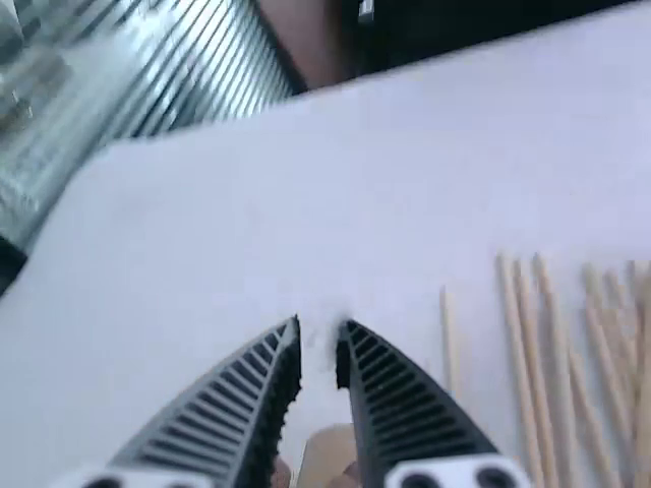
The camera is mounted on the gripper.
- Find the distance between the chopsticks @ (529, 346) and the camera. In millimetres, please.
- 244 mm
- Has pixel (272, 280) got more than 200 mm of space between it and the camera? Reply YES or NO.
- YES
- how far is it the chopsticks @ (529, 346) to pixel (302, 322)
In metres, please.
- 0.140 m
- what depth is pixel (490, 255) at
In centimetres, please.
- 28.7 cm
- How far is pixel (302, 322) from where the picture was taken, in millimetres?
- 311 mm
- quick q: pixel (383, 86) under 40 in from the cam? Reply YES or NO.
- YES
